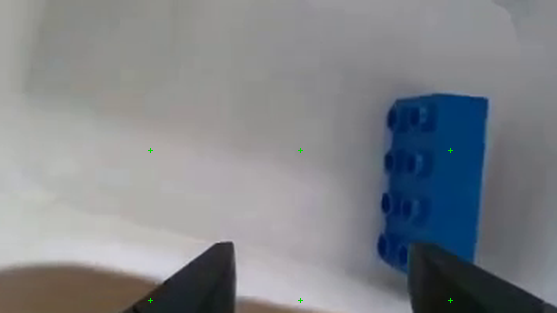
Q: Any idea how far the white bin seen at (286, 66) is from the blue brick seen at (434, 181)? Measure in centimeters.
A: Around 7.1 centimetres.
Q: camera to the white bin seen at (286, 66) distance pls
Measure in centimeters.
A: 19.8 centimetres.
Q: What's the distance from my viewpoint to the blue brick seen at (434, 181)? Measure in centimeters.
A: 17.8 centimetres, roughly.
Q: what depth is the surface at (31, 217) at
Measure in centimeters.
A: Maybe 17.5 centimetres.
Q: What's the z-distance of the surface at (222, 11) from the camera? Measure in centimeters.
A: Close to 19.2 centimetres.
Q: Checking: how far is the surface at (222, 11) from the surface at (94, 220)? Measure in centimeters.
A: ~9.0 centimetres
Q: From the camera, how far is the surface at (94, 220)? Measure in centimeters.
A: The surface at (94, 220) sits about 18.0 centimetres away.
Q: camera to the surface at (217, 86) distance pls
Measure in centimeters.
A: Close to 19.1 centimetres.
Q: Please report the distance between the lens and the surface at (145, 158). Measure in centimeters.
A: Somewhere near 18.5 centimetres.
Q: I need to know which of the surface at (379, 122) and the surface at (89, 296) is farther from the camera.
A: The surface at (379, 122).
